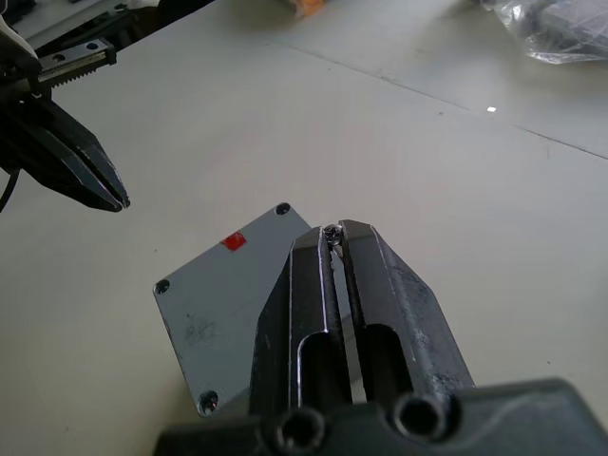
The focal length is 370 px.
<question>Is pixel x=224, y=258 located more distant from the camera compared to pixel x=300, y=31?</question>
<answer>No</answer>
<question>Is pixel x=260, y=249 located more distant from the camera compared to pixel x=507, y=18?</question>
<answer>No</answer>
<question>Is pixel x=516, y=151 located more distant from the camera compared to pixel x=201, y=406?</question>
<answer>Yes</answer>
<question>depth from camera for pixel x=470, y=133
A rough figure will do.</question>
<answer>About 26 cm</answer>
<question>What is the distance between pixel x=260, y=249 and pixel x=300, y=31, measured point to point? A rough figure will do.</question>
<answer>About 37 cm</answer>
